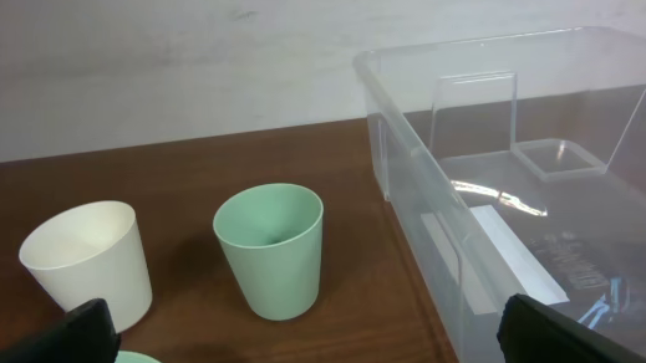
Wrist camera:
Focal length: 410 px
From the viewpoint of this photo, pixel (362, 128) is 603 mm away.
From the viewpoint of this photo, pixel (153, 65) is 569 mm away.
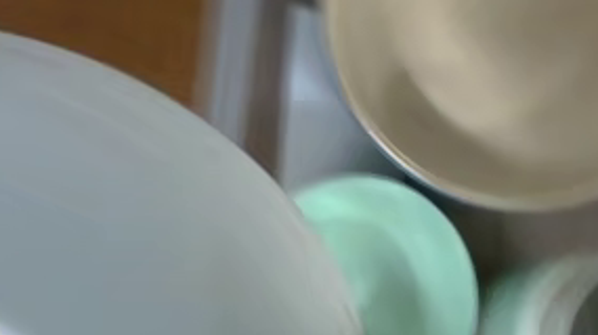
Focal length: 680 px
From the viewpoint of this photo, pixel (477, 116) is 396 mm away.
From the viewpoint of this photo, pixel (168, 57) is 386 mm away.
